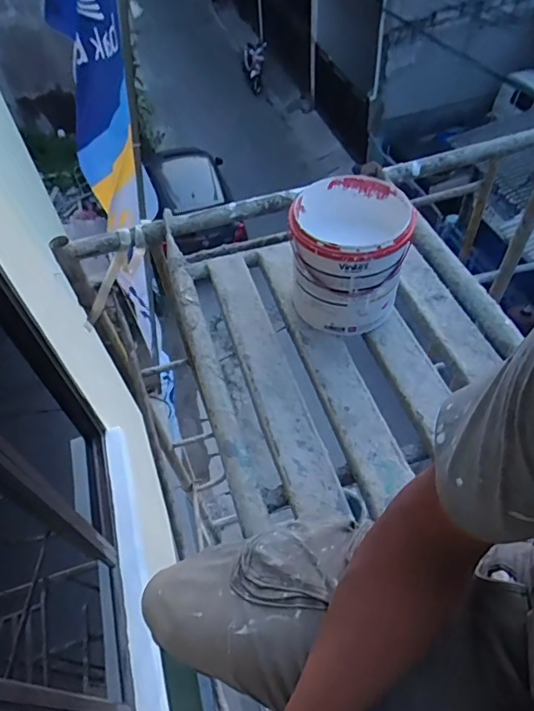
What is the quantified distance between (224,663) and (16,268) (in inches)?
68.73

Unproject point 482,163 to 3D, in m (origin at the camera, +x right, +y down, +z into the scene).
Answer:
(0.553, -0.492, 1.262)

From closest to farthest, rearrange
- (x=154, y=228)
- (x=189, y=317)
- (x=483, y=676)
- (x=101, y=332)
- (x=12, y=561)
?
(x=483, y=676) → (x=189, y=317) → (x=154, y=228) → (x=101, y=332) → (x=12, y=561)

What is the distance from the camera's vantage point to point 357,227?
2.880 ft

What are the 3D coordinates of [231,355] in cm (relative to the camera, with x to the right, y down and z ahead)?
(-5.8, -0.1, 81.3)

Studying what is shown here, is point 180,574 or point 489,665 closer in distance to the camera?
point 489,665

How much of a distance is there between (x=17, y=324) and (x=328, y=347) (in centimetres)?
113.1

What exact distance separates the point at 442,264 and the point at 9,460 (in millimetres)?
1058

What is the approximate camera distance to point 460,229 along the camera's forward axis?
4.739 feet

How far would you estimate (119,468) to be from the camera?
80.82 inches

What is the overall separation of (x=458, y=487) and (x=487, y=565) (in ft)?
0.539

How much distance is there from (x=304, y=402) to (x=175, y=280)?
1.213 feet

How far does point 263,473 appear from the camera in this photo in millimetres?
703

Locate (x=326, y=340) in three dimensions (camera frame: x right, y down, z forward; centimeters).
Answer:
(10.0, -2.6, 82.6)

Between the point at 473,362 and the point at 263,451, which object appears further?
the point at 473,362

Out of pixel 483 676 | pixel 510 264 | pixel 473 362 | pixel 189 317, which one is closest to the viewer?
pixel 483 676

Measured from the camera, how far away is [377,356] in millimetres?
811

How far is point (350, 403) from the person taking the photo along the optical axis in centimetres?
75.1

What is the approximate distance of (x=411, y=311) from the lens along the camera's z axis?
0.871 meters

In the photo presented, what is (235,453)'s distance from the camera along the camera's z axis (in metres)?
0.715

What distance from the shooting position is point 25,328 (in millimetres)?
1568

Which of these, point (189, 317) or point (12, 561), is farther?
point (12, 561)

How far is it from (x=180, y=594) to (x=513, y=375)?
0.432 m
